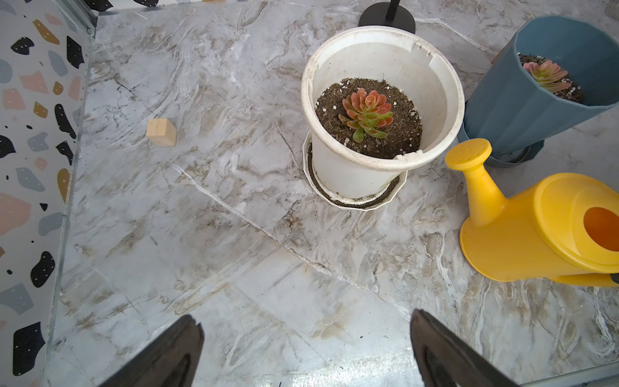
Q: how far do the fingers have to go forward to get to the wooden block at column 160, row 128
Tell me briefly.
A: Approximately 28.3 centimetres.
Q: In this wrist-cam shot, is the white pot at column 379, row 53 on the left or the right side of the fingers? Answer in a sentence.
A: The answer is right.
Q: In the photo, does the succulent at column 366, row 108 appear to the left of the hand?
A: Nope.
Q: How far must I translate sideways so my jaws align with the wooden block at column 160, row 128? Tell me briefly.
A: 22.4 centimetres left, more or less.
Q: How far forward must the end effector still travel before its fingertips come level with the white pot at column 379, row 53? Tell me briefly.
A: About 23.8 centimetres, forward only.
Q: find the forward offset of the succulent at column 366, row 108 from the fingertips along the gripper's pointing direction
Tell me briefly.
A: 20.3 centimetres forward.
